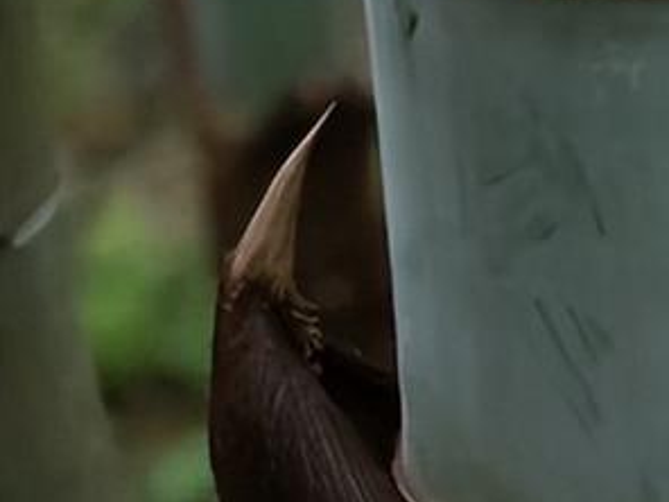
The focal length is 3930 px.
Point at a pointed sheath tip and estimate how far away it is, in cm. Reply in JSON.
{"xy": [276, 224], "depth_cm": 66.7}
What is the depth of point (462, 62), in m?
0.62
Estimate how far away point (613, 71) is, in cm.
61.3
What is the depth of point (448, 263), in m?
0.64
